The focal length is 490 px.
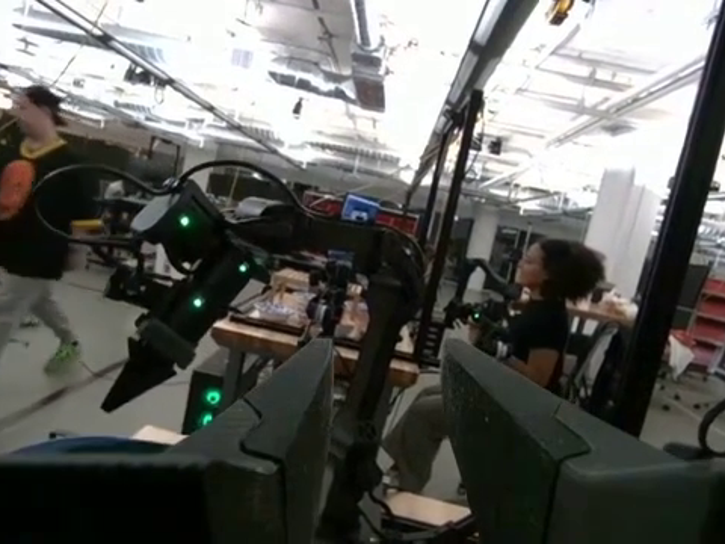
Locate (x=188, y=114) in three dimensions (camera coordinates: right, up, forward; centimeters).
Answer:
(-201.2, 181.9, 557.7)

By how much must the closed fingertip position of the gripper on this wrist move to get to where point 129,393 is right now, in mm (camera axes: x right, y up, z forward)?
(-241, -102, 371)

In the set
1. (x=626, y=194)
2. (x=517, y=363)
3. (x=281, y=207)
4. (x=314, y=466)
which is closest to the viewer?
(x=314, y=466)

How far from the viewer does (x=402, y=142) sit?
17.961ft

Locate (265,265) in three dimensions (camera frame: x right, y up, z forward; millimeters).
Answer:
(-112, 8, 559)

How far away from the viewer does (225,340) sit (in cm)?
182.6

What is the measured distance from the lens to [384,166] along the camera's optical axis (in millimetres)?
5540

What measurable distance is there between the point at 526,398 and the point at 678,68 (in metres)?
4.661

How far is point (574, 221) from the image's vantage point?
5.392 metres

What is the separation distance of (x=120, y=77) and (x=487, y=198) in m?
4.325

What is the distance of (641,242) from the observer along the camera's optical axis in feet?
15.388

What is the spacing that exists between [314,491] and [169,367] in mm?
433

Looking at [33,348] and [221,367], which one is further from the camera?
[33,348]

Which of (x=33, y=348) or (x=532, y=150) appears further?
(x=532, y=150)

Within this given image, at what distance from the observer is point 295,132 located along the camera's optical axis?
218.26 inches

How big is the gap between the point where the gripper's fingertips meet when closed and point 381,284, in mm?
597

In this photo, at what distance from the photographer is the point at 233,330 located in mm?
1842

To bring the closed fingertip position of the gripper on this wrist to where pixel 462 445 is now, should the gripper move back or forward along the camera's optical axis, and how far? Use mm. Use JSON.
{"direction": "back", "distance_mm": 20}

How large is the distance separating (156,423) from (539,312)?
86.56 inches

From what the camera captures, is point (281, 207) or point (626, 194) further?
point (626, 194)

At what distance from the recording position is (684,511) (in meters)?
0.042

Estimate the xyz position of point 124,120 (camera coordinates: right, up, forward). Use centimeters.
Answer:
(-274.0, 174.8, 553.9)

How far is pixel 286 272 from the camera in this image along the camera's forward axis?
2.520 meters

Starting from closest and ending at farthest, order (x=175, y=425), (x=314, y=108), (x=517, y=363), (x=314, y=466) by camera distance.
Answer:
(x=314, y=466)
(x=517, y=363)
(x=175, y=425)
(x=314, y=108)

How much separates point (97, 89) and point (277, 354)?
5026mm

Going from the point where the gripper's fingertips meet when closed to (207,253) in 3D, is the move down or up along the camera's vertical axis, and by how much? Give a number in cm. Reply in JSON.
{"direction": "up", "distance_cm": 4.0}

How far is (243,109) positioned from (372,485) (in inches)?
215.21
